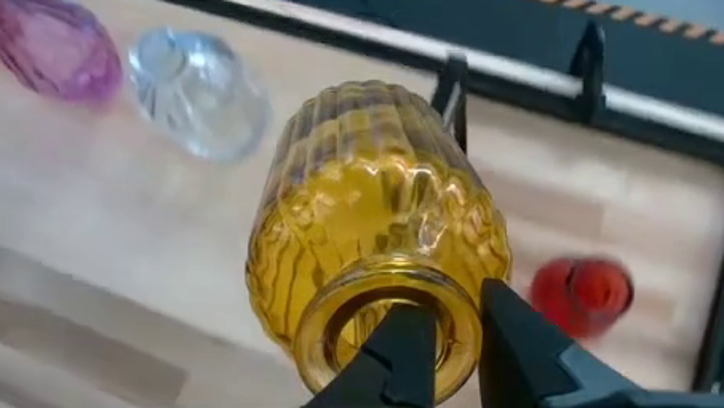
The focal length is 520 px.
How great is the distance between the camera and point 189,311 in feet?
1.061

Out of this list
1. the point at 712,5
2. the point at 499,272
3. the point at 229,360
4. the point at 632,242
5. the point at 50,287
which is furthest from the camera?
the point at 712,5

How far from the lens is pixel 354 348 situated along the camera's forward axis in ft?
0.330

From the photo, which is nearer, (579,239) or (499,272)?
(499,272)

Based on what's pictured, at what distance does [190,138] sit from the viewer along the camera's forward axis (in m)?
0.327

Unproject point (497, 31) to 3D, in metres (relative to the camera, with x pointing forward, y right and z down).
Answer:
(1.379, 0.367, -0.463)

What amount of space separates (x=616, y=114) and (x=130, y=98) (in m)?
0.384

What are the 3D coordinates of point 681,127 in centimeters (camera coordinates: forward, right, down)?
(42.2, 27.3, -6.6)

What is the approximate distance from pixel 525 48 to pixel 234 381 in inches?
46.92

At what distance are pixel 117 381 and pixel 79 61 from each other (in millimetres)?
289

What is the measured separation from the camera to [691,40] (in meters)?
1.285

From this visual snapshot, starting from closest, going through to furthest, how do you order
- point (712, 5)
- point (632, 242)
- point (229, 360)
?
point (632, 242)
point (229, 360)
point (712, 5)

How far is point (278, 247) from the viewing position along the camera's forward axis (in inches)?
4.43

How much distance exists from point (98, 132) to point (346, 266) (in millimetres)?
324

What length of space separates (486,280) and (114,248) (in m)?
0.303

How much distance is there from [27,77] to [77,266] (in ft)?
0.389

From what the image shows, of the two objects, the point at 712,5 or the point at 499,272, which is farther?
the point at 712,5

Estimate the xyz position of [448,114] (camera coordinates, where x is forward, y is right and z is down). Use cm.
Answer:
(29.4, 5.0, -5.1)

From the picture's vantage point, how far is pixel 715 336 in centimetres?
38.3

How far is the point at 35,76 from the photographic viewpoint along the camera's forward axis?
0.324 meters

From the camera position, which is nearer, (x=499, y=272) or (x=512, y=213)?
(x=499, y=272)

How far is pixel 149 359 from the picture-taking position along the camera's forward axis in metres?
0.475

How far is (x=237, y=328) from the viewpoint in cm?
31.5
